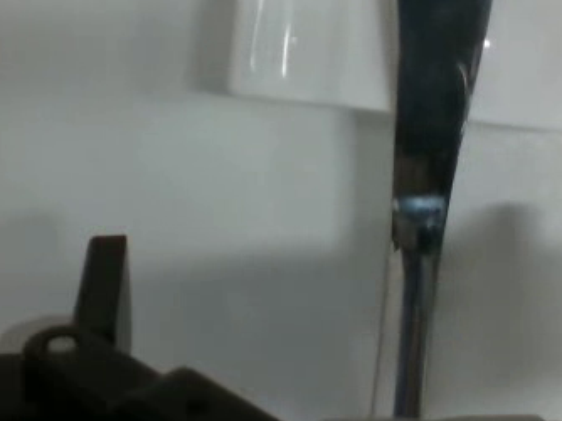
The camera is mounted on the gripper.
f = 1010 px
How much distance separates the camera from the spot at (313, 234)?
about 22.2 centimeters
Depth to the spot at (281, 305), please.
about 22.5 centimeters
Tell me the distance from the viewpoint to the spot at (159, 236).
about 22.3 centimeters
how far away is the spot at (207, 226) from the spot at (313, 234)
about 2.3 centimeters
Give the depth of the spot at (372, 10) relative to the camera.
about 20.0 centimeters
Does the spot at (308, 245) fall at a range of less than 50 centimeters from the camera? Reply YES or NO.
YES
